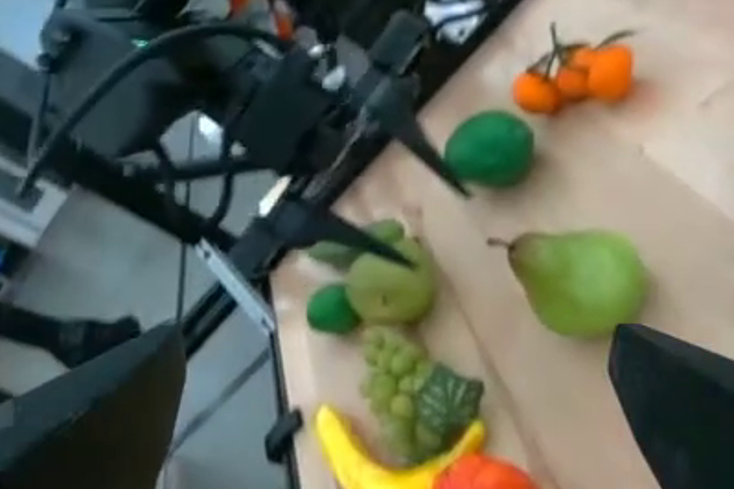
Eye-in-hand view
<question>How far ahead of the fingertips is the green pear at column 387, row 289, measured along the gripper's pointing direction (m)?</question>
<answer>Still 0.378 metres.</answer>
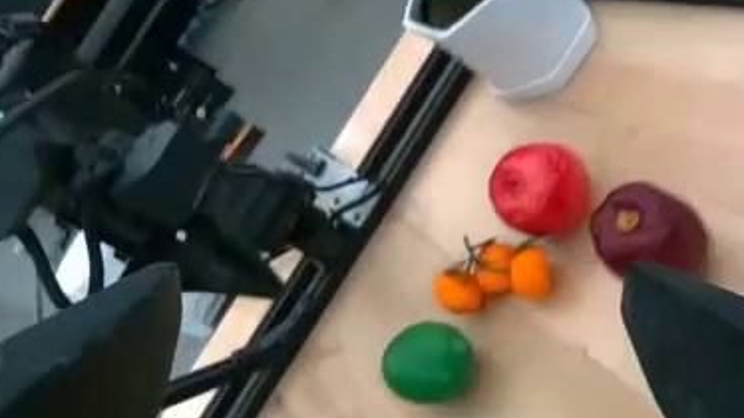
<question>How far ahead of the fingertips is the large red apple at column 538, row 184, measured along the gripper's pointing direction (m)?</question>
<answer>Still 0.373 metres.</answer>
